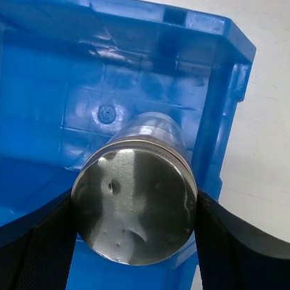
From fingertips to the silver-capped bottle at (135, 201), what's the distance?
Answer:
2.7 cm
